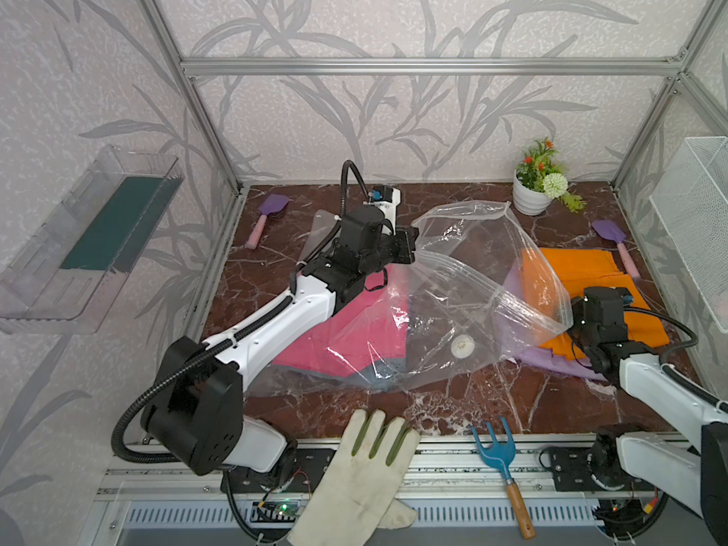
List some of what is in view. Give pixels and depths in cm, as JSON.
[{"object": "white pot artificial plant", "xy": [538, 180], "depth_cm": 103.9}]
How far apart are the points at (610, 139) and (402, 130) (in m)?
0.600
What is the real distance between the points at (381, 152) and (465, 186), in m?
0.273
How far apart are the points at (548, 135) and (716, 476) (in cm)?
89.3
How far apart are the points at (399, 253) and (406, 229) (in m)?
0.049
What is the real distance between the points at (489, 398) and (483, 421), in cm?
4.9
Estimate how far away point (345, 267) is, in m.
0.648
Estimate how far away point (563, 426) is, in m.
0.807
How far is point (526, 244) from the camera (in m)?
0.845
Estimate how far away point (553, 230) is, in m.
1.119
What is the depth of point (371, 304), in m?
0.891
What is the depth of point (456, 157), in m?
1.210
